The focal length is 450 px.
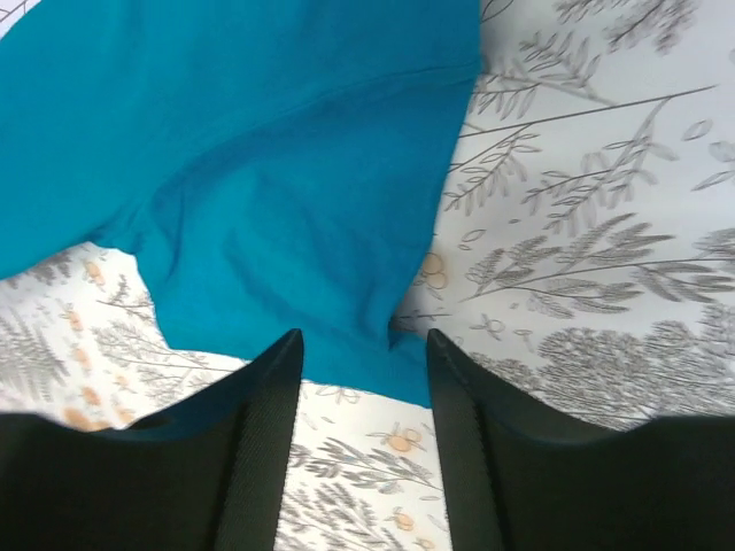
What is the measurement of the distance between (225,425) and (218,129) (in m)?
0.153

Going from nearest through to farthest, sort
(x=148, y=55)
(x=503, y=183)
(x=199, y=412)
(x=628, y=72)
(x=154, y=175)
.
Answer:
1. (x=199, y=412)
2. (x=628, y=72)
3. (x=503, y=183)
4. (x=148, y=55)
5. (x=154, y=175)

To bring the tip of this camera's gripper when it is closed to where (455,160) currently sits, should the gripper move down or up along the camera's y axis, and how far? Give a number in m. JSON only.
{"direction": "up", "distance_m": 0.063}

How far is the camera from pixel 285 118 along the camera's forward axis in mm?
177

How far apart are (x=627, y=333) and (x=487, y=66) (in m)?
0.107

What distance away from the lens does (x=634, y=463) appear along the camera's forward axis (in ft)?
0.126

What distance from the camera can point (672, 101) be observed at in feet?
0.426

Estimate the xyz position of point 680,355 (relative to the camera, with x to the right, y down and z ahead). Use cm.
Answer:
(11.1, 2.7, 15.8)

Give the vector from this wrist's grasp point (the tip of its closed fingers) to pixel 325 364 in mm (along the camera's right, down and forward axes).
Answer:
(-20, 22, 74)

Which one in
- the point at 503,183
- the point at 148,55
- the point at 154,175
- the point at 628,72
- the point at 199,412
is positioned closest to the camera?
the point at 199,412

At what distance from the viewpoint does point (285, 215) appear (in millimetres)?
202

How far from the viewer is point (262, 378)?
99mm

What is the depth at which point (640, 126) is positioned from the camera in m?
0.136

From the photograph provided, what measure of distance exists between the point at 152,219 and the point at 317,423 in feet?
0.464

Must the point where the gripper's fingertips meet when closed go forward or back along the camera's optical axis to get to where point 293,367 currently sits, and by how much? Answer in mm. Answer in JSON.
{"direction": "back", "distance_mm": 22}

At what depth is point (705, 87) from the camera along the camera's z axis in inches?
4.94

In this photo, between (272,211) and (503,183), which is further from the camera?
(272,211)

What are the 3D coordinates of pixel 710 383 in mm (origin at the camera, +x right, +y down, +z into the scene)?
(122, 37, 158)

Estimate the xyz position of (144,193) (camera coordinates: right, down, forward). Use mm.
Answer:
(-108, -42, 216)

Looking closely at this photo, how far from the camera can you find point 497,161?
0.157 meters

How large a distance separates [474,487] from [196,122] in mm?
180

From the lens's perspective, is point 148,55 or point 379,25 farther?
point 148,55

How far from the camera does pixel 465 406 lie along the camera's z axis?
0.089 metres

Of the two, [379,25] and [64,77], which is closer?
[379,25]

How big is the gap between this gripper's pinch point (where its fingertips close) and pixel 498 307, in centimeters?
6.3

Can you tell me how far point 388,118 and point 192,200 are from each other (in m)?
0.108

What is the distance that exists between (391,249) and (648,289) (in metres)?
0.095
